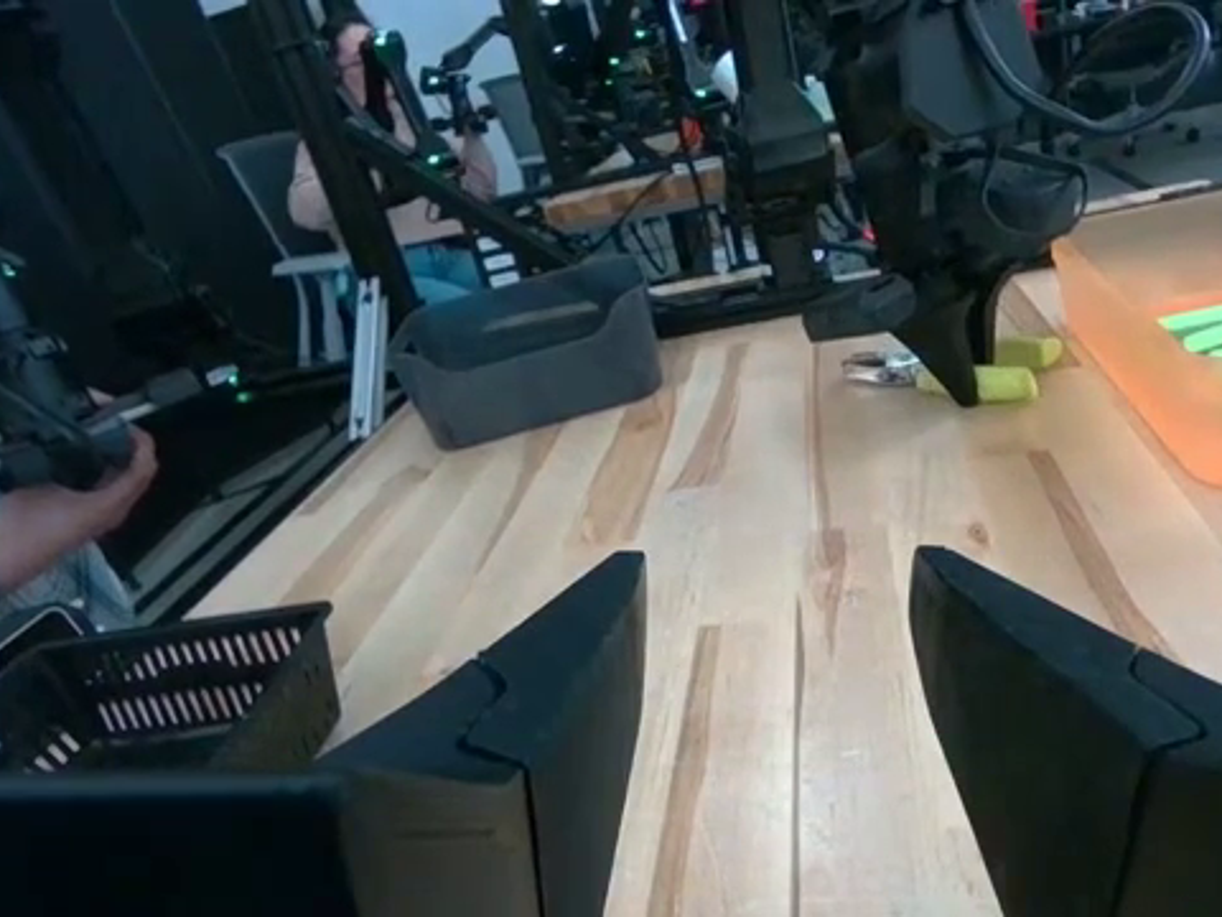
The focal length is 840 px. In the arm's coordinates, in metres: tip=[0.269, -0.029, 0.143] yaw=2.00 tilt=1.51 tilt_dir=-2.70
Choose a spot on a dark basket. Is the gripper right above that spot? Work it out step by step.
Dark basket: pixel (192, 696)
Where the gripper would land: below the image
Error right in the image ≈ -0.283 m
Error up in the image ≈ 0.202 m
Image right, in the arm's axes = (cos(yaw), sin(yaw)) = (cos(2.00), sin(2.00)) = (-0.416, 0.909)
Image up, in the arm's axes = (-sin(yaw), cos(yaw)) = (-0.909, -0.416)
Move = error right × image right + error up × image up = -0.283 × (-0.416, 0.909) + 0.202 × (-0.909, -0.416) = (-0.066, -0.341) m
Goal = tip + move = (0.269, -0.029) + (-0.066, -0.341) = (0.203, -0.370) m
Length of the move = √((-0.066)² + (-0.341)²) = 0.347 m
Lined up (within 0.02 m)? 0.347 ≥ 0.02, so no
